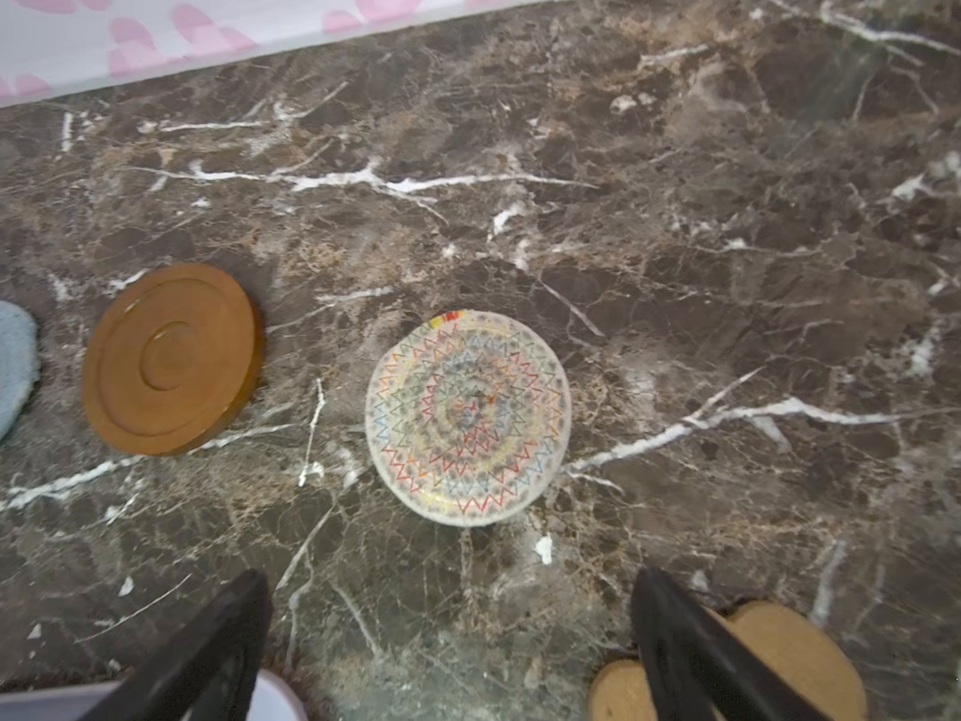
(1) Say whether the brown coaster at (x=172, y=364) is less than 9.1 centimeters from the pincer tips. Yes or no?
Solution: No
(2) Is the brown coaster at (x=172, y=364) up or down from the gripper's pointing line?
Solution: Down
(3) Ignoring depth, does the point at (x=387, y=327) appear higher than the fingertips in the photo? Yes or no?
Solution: Yes
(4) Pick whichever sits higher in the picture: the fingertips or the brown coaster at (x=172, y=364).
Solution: The brown coaster at (x=172, y=364)
